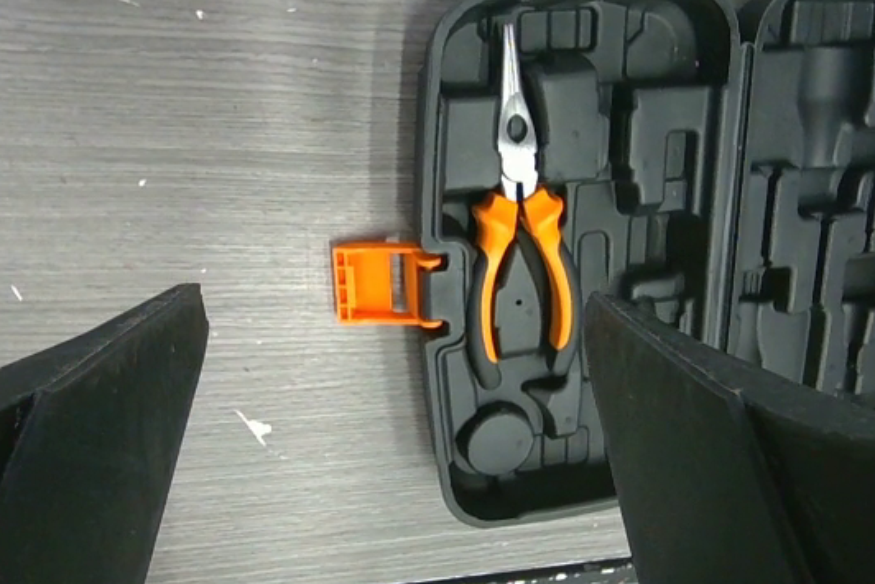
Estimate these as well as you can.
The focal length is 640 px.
- Suppose the robot wants the black tool case at x=734, y=158 dead centre in its view. Should it rotate the camera right or left?
= right
- Which way should the black tool case at x=734, y=158 slide to get closer to the centre of the photo, right or left?
= left
